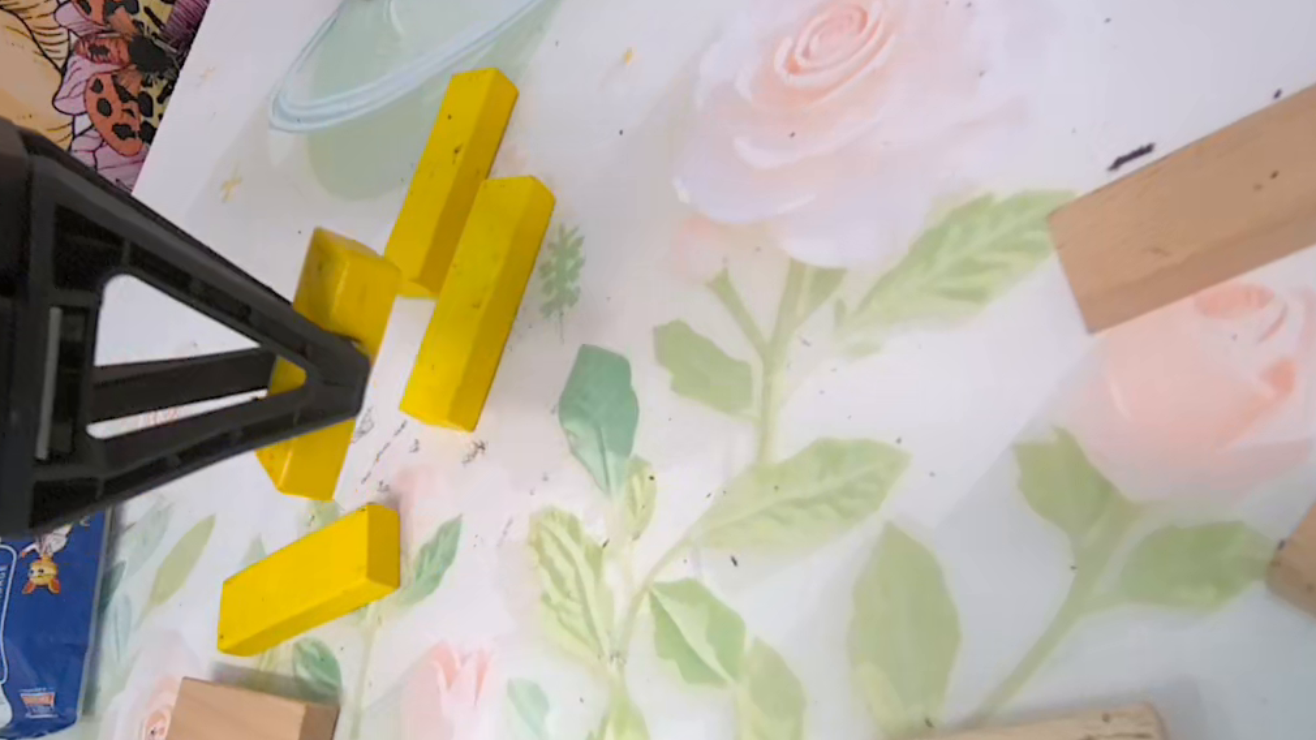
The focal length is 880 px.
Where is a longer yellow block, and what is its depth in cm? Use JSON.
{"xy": [474, 113], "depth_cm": 35.2}
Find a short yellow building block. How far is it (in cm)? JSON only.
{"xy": [327, 575], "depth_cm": 32.3}
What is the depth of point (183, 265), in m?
0.177
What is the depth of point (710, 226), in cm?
28.0
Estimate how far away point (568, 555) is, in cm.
27.5
